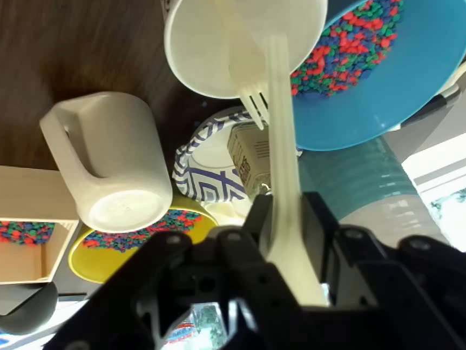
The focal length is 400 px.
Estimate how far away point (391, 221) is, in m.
0.371
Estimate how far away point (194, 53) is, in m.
0.228
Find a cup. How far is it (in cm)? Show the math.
Pixel: (98, 125)
Endpoints: (89, 95), (126, 231)
Apparent size = √((126 - 89)² + (231 - 95)²) = 141 px
Actual size ≈ 12.4 cm
Depth = focal length · actual size / apparent size = 400 · 12.4 / 141 = 35.2 cm
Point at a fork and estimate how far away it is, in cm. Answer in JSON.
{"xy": [249, 82], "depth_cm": 23.2}
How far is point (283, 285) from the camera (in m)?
0.095
